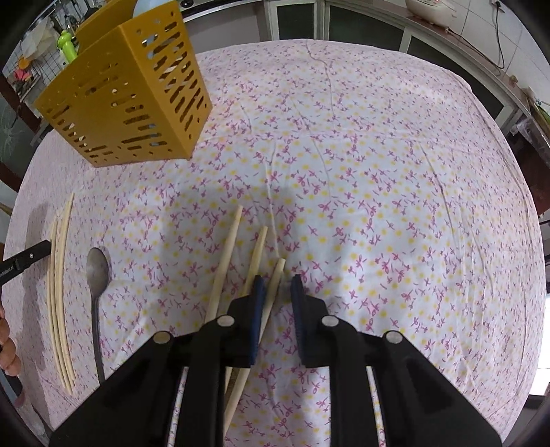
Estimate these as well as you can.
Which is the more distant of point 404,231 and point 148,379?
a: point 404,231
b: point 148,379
a
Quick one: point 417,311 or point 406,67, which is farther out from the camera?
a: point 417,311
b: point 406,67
b
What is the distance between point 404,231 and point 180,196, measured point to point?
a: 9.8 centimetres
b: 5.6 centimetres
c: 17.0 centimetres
c
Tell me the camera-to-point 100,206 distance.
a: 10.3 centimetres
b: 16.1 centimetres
b
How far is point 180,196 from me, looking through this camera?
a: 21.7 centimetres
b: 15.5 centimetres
b
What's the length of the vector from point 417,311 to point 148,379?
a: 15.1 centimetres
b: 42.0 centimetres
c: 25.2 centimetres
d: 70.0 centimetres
a
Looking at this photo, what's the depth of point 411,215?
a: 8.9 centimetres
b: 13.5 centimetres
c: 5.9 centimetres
b
